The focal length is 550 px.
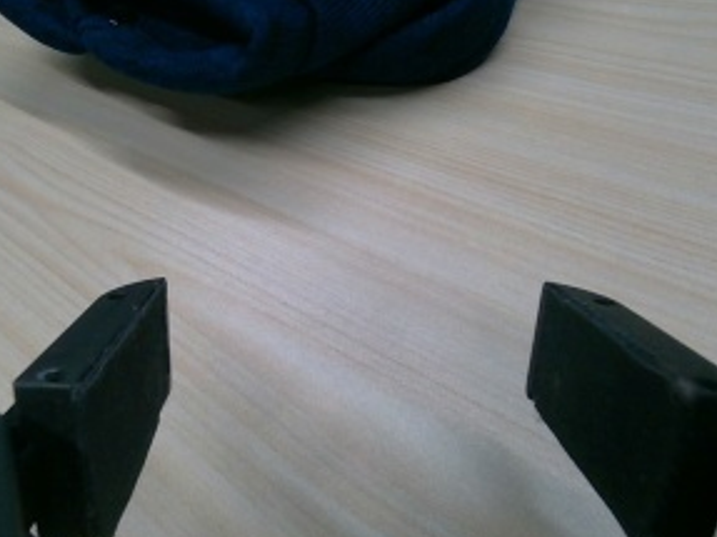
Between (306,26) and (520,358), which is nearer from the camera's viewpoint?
(520,358)

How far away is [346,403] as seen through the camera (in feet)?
0.419

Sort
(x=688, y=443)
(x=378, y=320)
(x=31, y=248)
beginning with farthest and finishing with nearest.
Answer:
(x=31, y=248) → (x=378, y=320) → (x=688, y=443)

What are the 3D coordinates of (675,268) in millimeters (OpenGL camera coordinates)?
(79, 0, -146)

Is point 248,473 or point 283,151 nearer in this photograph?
point 248,473

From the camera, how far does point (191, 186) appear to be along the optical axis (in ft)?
0.590

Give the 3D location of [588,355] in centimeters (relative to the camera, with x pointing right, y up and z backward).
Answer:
(3.3, -1.3, -8.3)

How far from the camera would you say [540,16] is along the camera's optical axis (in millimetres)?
228

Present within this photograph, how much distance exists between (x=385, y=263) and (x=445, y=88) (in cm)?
8.4

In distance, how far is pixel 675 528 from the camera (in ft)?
0.230

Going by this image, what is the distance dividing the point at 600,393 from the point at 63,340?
7.5 centimetres

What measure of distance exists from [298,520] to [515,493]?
1.76 inches

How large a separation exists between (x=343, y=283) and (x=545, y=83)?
11.0 cm

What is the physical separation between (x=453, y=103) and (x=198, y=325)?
11.8 centimetres

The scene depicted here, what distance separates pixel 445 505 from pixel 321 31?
0.135 m

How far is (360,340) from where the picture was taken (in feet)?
0.453

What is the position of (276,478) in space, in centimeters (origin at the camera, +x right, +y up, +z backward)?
(-1.8, -4.6, -11.8)

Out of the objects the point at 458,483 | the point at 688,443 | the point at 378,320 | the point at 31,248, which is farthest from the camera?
the point at 31,248

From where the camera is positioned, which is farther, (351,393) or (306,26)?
(306,26)

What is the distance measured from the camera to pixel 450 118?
191 mm

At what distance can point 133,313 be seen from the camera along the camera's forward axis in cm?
7.8

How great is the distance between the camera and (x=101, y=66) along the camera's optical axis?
0.768 ft

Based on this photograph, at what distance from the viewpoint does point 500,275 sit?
0.486 feet
